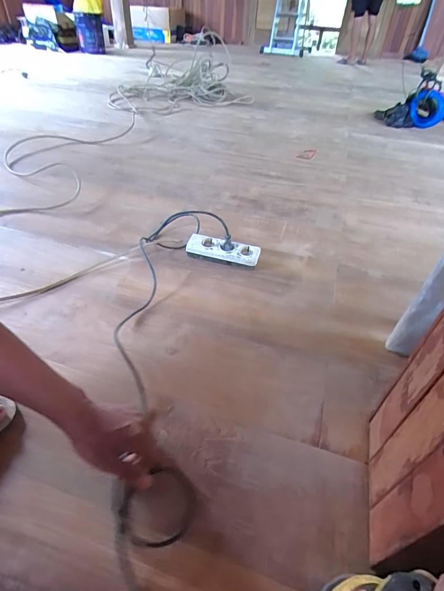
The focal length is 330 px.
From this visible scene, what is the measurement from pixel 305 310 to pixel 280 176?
75.9 cm

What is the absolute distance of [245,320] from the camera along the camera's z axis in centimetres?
71.7

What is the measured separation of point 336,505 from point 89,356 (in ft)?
1.57

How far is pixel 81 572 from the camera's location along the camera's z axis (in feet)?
1.33

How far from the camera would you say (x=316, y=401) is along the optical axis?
0.58 meters

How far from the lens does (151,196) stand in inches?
43.75

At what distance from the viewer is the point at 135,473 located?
43.1 cm

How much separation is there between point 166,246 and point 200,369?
1.302 ft

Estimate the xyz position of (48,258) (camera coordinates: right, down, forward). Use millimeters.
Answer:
(-445, -95, 841)

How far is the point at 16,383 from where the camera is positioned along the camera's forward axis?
39.5 cm

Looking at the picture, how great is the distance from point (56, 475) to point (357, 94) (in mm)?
2871

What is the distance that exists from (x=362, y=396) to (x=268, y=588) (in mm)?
323

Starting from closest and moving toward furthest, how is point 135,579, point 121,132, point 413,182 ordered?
point 135,579, point 413,182, point 121,132

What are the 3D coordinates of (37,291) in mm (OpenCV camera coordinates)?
(-418, -9, 747)

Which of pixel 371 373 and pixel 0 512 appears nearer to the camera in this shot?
pixel 0 512

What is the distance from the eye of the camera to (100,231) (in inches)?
37.65

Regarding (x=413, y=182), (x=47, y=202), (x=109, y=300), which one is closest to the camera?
(x=109, y=300)

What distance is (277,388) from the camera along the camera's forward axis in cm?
60.1

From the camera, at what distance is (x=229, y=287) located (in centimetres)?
80.1

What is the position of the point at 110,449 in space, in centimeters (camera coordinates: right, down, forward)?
(-14.4, 19.8, 42.9)

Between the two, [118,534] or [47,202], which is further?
[47,202]

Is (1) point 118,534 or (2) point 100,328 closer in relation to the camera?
(1) point 118,534

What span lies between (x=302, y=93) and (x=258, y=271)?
2.13m
